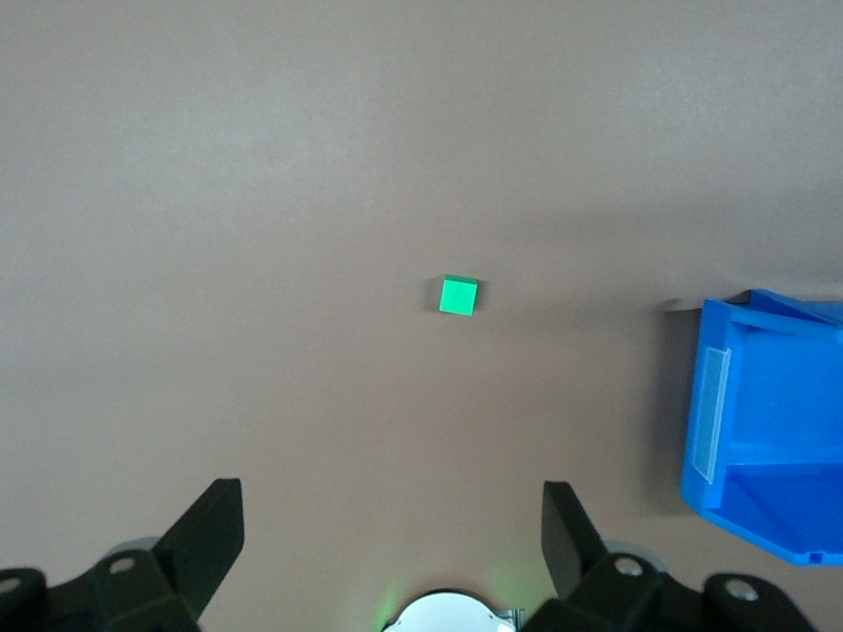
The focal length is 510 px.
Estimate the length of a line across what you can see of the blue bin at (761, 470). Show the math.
True span ≈ 26.8 cm
Opposite edges: (761, 291), (761, 547)
Span in pixels = 547 - 291 = 256 px
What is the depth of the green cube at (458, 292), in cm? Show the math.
True span ≈ 4.2 cm
Opposite edges: (455, 314), (461, 276)
Span in pixels = √((461 - 455)² + (314 - 276)²) = 38 px
Distance from the camera = focal length · true span / span in pixels = 510 · 4.2 / 38 = 56.4 cm
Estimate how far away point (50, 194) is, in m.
0.571
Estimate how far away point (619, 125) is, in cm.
52.8
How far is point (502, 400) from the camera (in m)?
0.614
